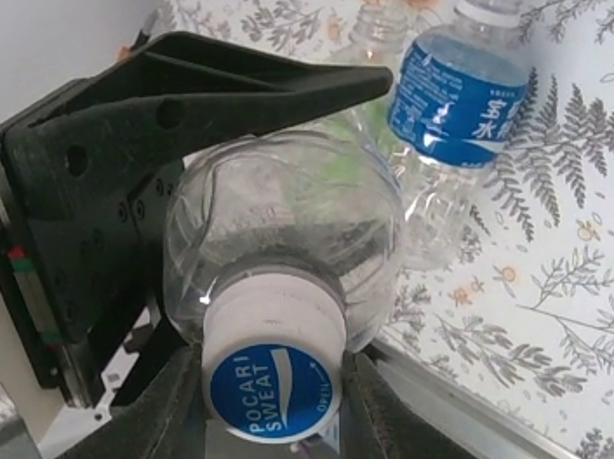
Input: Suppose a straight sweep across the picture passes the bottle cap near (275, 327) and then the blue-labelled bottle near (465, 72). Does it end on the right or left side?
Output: right
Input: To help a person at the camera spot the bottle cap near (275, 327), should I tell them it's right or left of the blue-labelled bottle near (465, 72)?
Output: left
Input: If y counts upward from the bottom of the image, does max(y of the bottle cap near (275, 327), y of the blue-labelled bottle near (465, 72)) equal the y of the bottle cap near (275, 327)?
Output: no
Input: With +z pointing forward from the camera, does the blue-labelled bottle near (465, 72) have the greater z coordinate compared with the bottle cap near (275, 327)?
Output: yes
